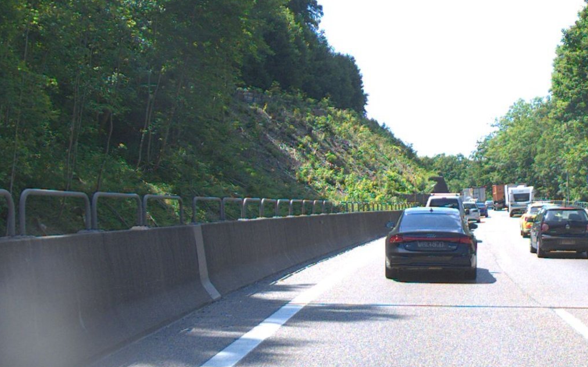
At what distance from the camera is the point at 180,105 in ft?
222

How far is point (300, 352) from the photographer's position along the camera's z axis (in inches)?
379

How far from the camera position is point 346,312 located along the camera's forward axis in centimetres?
1315

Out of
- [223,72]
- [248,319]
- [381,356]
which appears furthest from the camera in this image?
[223,72]

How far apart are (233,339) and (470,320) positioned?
3434 mm

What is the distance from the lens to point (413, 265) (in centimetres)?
1789

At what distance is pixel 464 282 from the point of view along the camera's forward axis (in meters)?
17.9

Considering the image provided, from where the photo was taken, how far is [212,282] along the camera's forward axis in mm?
14724

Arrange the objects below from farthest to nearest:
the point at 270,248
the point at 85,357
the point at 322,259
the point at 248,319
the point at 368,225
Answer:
the point at 368,225
the point at 322,259
the point at 270,248
the point at 248,319
the point at 85,357

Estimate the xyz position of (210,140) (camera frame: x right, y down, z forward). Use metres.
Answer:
(-5.36, -2.61, 61.15)

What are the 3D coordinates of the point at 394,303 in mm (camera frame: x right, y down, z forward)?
(1509, 1737, 14053)

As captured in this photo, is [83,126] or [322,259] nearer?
[322,259]

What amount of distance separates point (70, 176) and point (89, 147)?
243 centimetres

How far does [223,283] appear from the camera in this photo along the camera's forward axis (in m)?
15.3

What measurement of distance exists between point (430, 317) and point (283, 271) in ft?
26.6

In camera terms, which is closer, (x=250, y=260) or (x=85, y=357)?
(x=85, y=357)

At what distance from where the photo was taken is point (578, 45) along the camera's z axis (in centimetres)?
6773

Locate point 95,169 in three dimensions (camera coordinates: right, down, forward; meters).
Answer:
(-10.23, -0.66, 50.02)

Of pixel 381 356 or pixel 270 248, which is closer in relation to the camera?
pixel 381 356

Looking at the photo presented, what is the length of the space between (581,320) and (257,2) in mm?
57665

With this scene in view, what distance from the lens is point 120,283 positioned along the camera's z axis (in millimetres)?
10479

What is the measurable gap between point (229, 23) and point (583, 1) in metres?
26.9

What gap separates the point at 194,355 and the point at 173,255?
3.62m
